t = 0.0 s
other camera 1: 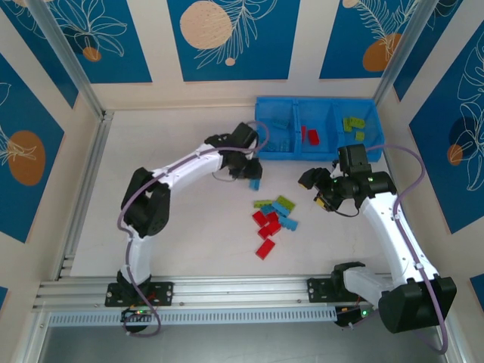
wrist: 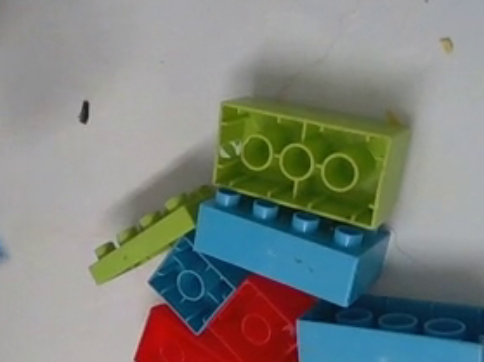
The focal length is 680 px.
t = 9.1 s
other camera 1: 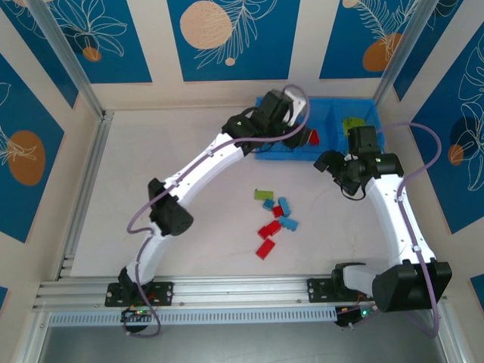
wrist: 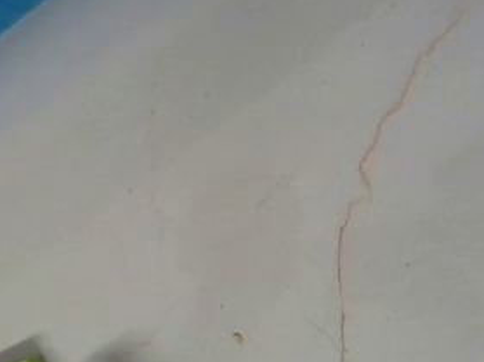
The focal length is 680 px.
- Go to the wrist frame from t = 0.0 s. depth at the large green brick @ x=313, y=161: 239 millimetres
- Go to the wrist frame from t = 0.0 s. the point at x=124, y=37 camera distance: 296 millimetres
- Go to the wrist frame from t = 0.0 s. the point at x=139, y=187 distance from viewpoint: 308 millimetres
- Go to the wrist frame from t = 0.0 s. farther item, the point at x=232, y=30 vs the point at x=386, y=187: The point at x=232, y=30
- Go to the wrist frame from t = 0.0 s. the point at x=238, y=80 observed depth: 273 millimetres
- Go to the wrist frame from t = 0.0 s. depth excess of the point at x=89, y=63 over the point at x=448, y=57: 75 millimetres
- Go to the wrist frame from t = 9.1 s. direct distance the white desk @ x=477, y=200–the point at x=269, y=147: 81 millimetres
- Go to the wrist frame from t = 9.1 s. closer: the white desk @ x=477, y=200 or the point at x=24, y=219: The white desk @ x=477, y=200
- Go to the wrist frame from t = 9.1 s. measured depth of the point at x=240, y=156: 289 millimetres
